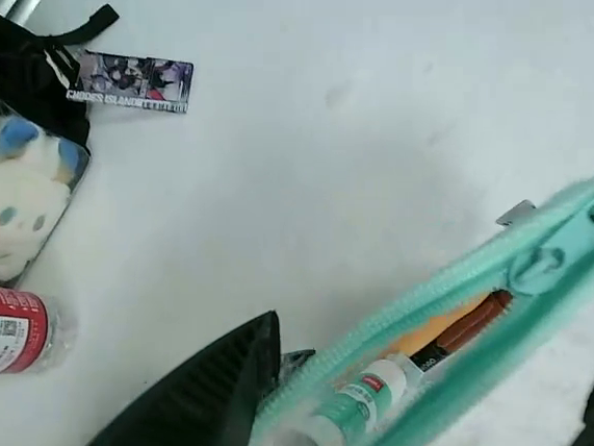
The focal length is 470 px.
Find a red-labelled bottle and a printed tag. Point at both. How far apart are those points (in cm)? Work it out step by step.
Red-labelled bottle: pixel (5, 328), depth ≈ 31.7 cm
Printed tag: pixel (135, 82), depth ≈ 39.5 cm
Difference across the image ≈ 20.2 cm
Depth difference = 39.5 − 31.7 = 7.8 cm
Distance = √(difference across the image² + depth difference²) = √(20.2² + 7.8²) = 21.7 cm
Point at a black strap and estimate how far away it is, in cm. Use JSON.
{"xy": [88, 27], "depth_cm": 44.4}
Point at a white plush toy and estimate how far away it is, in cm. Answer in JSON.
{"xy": [16, 199], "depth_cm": 35.9}
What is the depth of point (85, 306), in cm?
38.1
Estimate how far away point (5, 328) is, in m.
0.317
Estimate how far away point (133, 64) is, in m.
0.398
